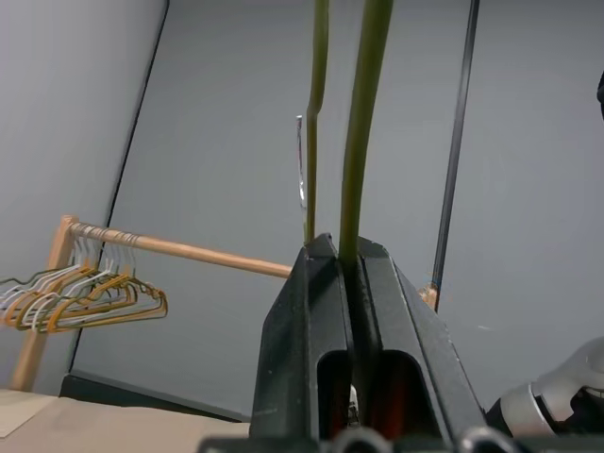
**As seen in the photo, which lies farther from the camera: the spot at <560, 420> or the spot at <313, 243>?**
the spot at <560, 420>

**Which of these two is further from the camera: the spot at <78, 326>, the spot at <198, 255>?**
the spot at <198, 255>

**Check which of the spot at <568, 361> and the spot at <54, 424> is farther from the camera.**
the spot at <54, 424>

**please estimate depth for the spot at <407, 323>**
roughly 7 centimeters

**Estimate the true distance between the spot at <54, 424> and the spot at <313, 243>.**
roughly 69 centimeters

